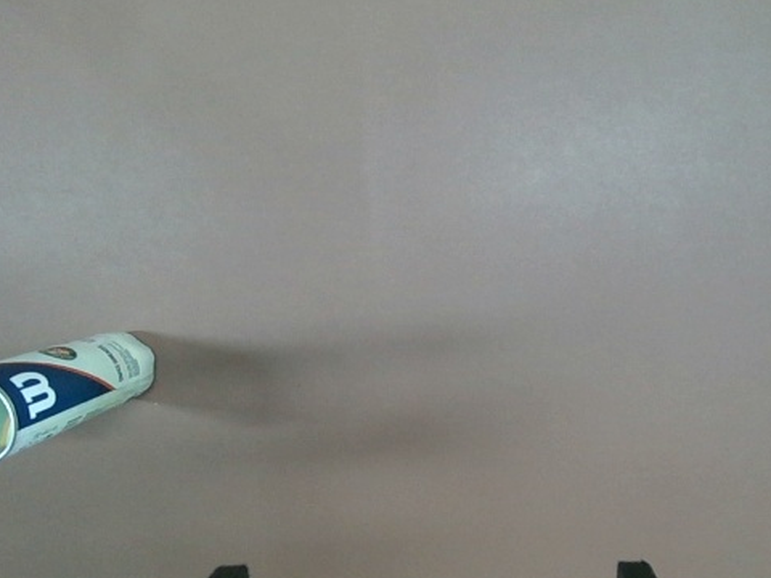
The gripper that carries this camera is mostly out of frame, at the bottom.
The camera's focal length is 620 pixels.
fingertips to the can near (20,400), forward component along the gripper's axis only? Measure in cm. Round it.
30 centimetres
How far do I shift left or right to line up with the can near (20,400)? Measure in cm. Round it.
Left by 33 centimetres
